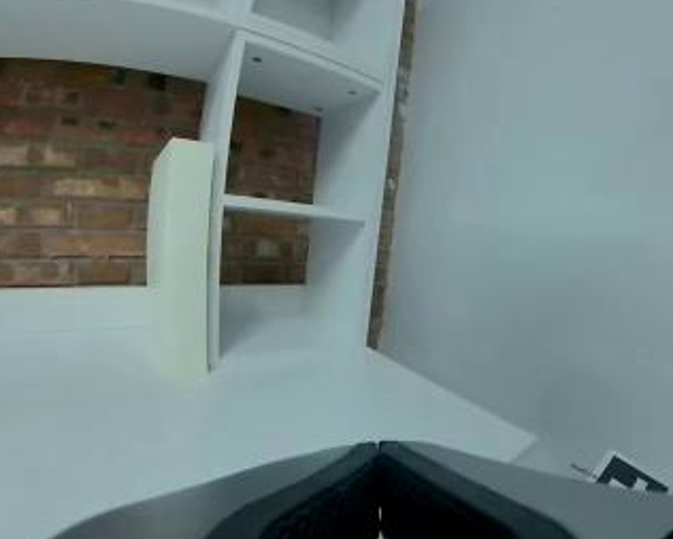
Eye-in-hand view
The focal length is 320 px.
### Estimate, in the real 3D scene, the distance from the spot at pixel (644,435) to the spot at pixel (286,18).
1162 mm

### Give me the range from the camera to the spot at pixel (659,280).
412 mm

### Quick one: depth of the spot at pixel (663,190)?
405 mm

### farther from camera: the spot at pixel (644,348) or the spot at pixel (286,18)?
the spot at pixel (286,18)

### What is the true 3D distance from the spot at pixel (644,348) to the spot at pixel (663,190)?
293 mm

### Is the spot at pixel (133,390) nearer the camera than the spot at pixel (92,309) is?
yes

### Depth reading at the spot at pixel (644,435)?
399 mm

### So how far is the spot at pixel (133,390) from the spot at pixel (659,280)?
852 mm

